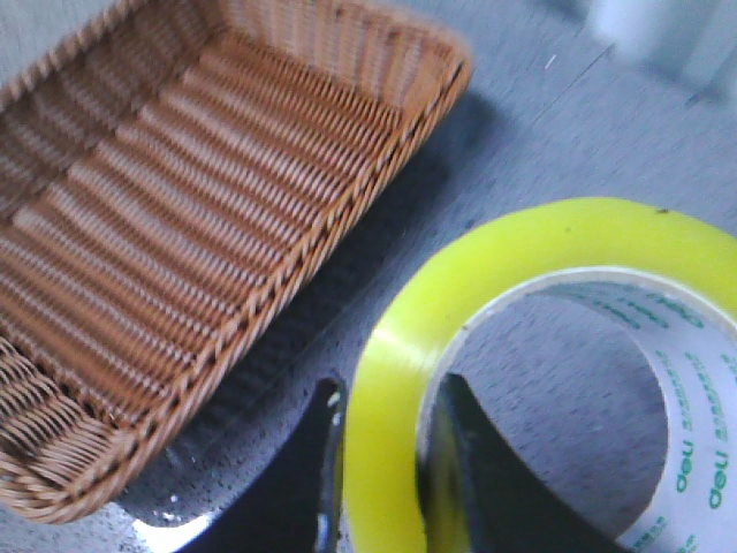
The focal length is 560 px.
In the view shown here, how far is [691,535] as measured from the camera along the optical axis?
0.417 feet

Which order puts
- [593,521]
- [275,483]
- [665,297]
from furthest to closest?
[593,521] > [665,297] > [275,483]

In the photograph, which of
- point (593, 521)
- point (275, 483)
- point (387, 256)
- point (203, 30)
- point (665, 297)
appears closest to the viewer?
point (275, 483)

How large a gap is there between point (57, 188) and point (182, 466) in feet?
0.681

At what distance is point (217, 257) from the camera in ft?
1.138

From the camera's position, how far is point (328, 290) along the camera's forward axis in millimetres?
343

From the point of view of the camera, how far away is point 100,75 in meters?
0.387

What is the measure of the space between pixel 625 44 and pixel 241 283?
0.341 m

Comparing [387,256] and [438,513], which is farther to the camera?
[387,256]

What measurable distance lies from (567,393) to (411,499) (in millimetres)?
232

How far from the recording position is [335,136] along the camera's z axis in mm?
387

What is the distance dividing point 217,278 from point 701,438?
27.0cm

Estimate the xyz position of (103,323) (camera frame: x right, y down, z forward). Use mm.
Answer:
(-157, 34, 330)

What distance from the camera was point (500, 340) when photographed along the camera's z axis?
325 millimetres

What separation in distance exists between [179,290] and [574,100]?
0.978 ft

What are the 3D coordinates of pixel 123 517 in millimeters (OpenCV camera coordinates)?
(-127, 129, 289)

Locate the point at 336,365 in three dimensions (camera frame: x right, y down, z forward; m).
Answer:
(-0.021, 0.058, 0.321)

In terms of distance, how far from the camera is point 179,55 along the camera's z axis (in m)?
0.423

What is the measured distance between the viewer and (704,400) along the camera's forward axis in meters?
0.133

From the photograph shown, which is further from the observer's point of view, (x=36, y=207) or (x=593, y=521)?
(x=36, y=207)

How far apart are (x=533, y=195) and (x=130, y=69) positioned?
0.957 ft

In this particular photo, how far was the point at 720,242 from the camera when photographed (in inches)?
4.62
